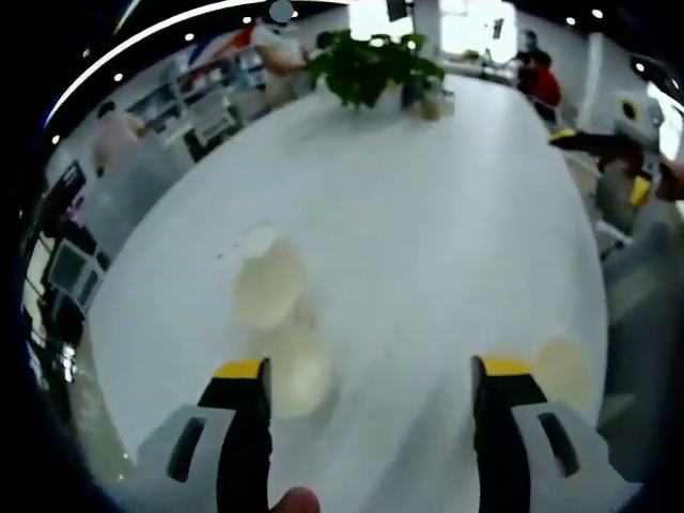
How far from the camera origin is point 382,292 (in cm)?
26.3

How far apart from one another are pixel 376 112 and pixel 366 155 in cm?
31.7

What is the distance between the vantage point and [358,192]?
37.5 cm

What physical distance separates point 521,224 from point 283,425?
422 millimetres

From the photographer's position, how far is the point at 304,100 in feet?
2.943

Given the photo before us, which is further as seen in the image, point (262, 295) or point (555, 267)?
point (555, 267)

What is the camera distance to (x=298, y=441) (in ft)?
0.559

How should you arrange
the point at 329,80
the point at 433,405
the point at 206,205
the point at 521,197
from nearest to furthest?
the point at 433,405
the point at 521,197
the point at 206,205
the point at 329,80

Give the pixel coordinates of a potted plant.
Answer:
[374, 64]

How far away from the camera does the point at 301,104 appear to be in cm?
86.2

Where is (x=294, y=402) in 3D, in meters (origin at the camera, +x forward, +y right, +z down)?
(0.131, -0.050, 0.097)

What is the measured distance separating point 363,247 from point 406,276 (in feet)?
0.234

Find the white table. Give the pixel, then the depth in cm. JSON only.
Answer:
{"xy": [428, 235], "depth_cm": 30.4}

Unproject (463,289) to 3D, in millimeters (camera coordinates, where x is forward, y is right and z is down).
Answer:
(252, 115, 31)

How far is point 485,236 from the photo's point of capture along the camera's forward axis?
293 mm

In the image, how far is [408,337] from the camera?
0.228 m

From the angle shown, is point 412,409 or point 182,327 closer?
point 412,409

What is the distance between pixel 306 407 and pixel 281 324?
2.71 inches

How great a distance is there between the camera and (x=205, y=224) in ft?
1.283
